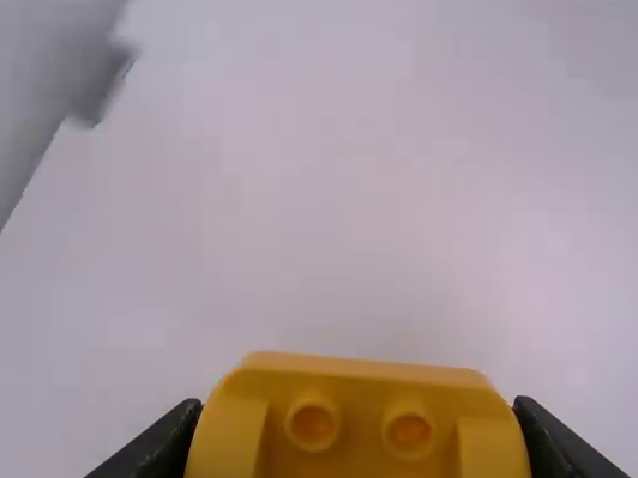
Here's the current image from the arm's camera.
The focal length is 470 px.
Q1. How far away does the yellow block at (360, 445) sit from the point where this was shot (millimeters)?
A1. 73 millimeters

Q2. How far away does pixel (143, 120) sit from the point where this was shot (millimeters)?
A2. 329 millimeters

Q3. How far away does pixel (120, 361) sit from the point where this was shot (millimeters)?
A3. 303 millimeters

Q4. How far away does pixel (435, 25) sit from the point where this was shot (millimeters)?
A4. 282 millimeters

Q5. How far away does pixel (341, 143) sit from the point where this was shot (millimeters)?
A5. 287 millimeters

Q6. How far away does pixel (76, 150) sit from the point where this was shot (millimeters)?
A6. 341 millimeters

